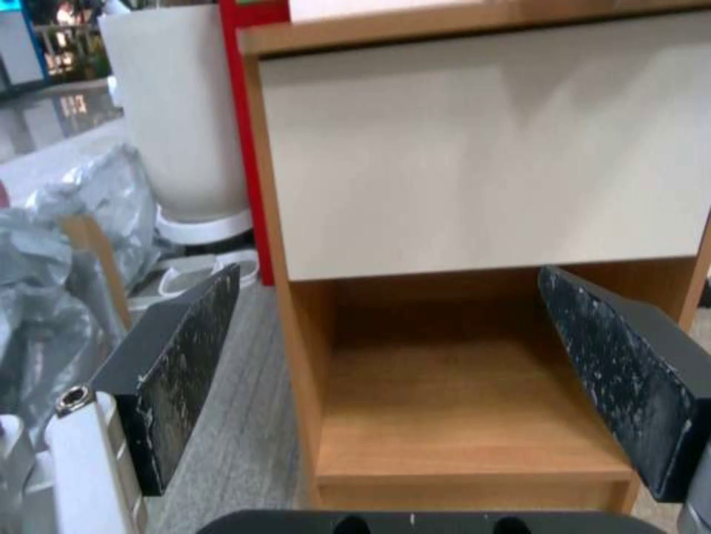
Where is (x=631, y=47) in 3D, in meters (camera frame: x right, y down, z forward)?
(0.195, -0.115, 0.251)

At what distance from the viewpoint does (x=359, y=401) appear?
50.8 centimetres

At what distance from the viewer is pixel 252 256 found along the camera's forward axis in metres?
0.984

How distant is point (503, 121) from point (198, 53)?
76.0 cm

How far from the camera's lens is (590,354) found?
9.5 cm

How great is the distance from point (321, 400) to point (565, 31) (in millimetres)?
395

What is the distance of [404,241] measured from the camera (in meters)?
0.320

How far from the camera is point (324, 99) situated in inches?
10.81

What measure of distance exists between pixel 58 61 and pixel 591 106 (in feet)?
22.691

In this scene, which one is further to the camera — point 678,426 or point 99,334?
point 99,334

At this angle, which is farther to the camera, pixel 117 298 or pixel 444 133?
pixel 117 298

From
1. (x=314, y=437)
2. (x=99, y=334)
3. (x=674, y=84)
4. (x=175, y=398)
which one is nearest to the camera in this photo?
(x=175, y=398)

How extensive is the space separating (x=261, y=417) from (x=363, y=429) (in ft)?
0.682

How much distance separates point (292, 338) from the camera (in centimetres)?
36.0

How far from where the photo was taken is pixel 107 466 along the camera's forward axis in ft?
0.202

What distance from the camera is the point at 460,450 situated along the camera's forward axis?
442 millimetres

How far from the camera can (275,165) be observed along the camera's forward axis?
294mm

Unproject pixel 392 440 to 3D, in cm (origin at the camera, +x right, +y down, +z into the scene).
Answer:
(4.8, 16.7, 45.9)

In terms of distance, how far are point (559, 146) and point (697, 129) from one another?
0.320 ft

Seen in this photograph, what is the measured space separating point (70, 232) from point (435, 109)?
2.355 feet

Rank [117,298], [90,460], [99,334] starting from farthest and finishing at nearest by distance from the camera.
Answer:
[117,298] > [99,334] > [90,460]

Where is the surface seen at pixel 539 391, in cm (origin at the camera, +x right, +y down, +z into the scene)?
(25.5, 13.1, 49.6)
